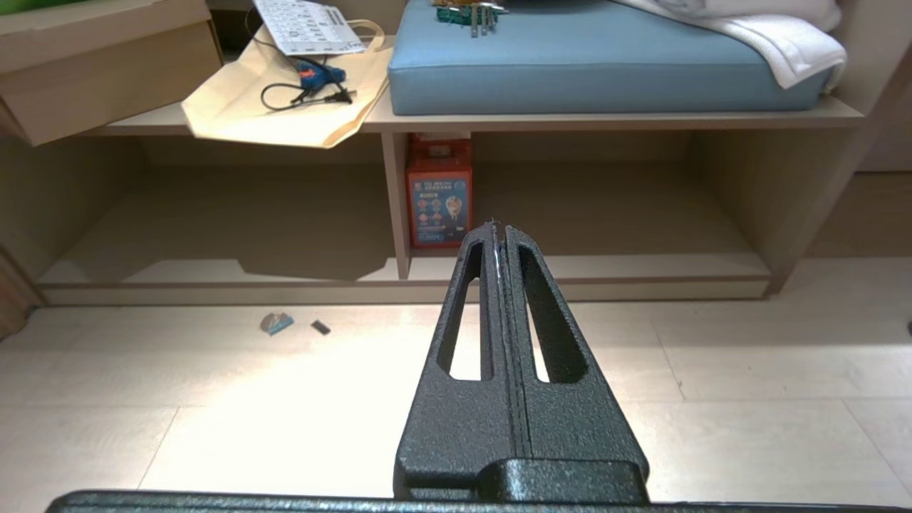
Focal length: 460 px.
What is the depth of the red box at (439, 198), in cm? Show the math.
Real size ≈ 23.2 cm
Opposite edges: (438, 141), (441, 246)
Apparent size = √((441 − 438)² + (246 − 141)²) = 105 px
Depth = focal length × real size ÷ apparent size = 460 × 23.2 ÷ 105 = 101.6 cm
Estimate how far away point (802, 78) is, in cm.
71.9
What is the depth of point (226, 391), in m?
0.860
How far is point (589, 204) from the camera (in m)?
1.180
